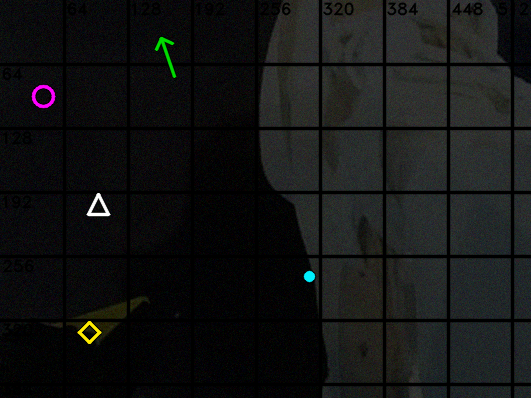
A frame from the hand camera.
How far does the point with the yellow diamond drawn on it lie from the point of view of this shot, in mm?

77 millimetres.

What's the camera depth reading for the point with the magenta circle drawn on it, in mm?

185 millimetres.

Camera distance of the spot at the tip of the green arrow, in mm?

187 millimetres.

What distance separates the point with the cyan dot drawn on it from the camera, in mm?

180 millimetres.

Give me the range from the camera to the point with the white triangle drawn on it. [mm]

181 millimetres.

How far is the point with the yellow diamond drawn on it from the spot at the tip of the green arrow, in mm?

158 millimetres.

